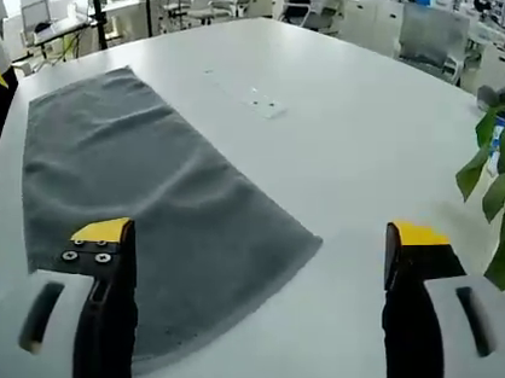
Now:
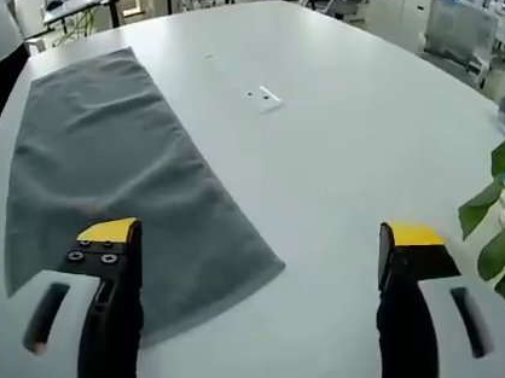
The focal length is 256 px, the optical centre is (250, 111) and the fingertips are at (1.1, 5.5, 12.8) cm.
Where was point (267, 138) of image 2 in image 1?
[280, 138]
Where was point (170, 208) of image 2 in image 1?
[206, 206]
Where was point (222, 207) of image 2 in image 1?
[256, 199]
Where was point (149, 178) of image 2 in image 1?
[179, 181]
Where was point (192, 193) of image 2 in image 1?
[224, 191]
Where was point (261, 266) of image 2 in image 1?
[303, 244]
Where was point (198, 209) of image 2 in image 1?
[233, 204]
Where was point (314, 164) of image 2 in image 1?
[326, 157]
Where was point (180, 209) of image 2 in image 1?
[216, 206]
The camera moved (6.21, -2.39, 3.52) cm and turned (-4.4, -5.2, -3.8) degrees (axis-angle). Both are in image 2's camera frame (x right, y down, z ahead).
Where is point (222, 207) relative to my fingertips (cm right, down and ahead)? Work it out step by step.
Same point in image 1: (256, 199)
Lens distortion: small
Without the rotation = (256, 199) rotated by (4.4, 5.2, 3.8) degrees = (274, 179)
Disparity in x = 274 - 222 = 52 px
Pixels from centre = 274 - 250 = 24 px
Depth = (focal length × move right - pixels from centre × move ahead) / disparity = (256 × 6.21 - 24 × 3.52) / 52 = (1589.76 - 84.48) / 52 = 1505.28 / 52 = 28.9 cm
Right of the camera ≈ -3.3 cm
Down from the camera ≈ 11.4 cm
From the fingertips = (right, down, depth) - fingertips = (-3.3, 11.4, 28.9) - (1.1, 5.5, 12.8) = (-4.4, 5.9, 16.1) cm
Would the fingertips close on that exact spot? no
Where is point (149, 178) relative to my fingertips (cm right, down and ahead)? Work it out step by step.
Same point in image 1: (179, 181)
Lens distortion: too large to triangulate
Estimated depth ≈ 31.6 cm
Right of the camera ≈ -13.5 cm
Down from the camera ≈ 8.9 cm
From the fingertips = (right, down, depth) - fingertips = (-13.5, 8.9, 31.6) - (1.1, 5.5, 12.8) = (-14.6, 3.4, 18.8) cm
Would the fingertips close on that exact spot? no
